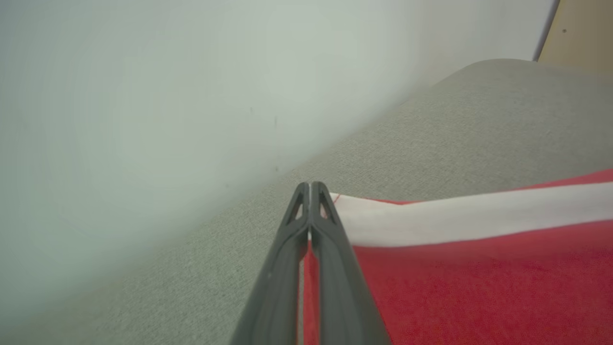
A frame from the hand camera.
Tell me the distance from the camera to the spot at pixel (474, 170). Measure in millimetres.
240 mm
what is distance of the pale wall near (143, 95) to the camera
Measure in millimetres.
305 mm
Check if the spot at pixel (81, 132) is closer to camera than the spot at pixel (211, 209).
Yes
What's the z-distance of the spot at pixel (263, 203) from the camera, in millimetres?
262 mm
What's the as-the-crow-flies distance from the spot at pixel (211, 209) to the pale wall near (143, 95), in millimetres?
216 mm
